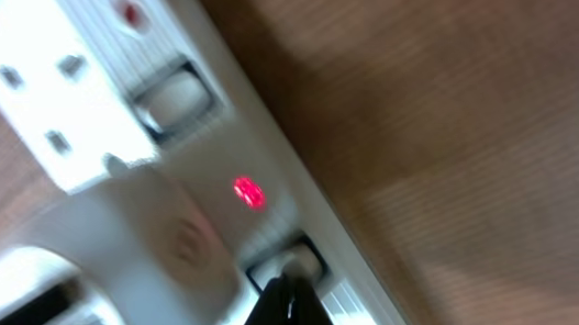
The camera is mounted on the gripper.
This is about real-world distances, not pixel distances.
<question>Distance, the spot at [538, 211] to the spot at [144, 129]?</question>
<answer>10.6 cm</answer>
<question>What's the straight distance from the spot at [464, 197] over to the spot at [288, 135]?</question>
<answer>5.2 cm</answer>
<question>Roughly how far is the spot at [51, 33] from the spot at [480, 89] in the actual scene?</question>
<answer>11.1 cm</answer>
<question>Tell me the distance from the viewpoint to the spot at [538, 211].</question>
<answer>9.2 cm</answer>
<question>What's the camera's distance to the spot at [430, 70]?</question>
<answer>9.0 cm</answer>
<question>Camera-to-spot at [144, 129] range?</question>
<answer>9.4 cm</answer>
